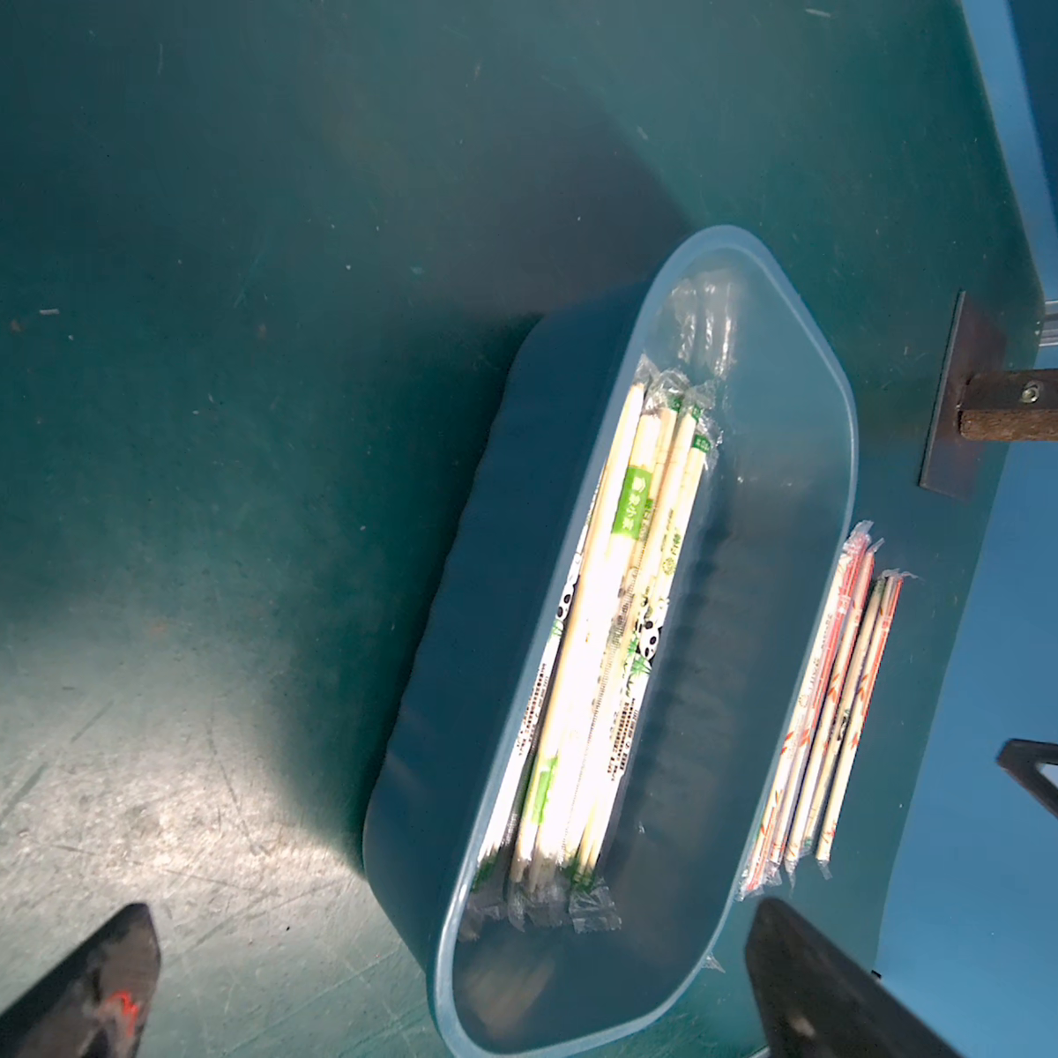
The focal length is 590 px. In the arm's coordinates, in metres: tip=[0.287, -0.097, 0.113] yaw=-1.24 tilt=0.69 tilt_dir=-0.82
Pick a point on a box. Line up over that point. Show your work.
Box: pixel (470, 642)
Where the gripper would land: (251, 673)
Error right in the picture: about 0.053 m
Error up in the picture: about 0.007 m
Picture right, in the arm's axes = (cos(yaw), sin(yaw)) = (cos(-1.24), sin(-1.24)) = (0.325, -0.946)
Picture up, in the arm's axes = (-sin(yaw), cos(yaw)) = (0.946, 0.325)
Move = error right * picture right + error up * picture up = 0.053 * (0.325, -0.946) + 0.007 * (0.946, 0.325) = (0.024, -0.048) m
Target = tip + move = (0.287, -0.097) + (0.024, -0.048) = (0.311, -0.145) m
Distance to move = sqrt(0.024^2 + (-0.048)^2) = 0.054 m
Lined up to begin with (within 0.02 m)? 0.054 >= 0.02, so no
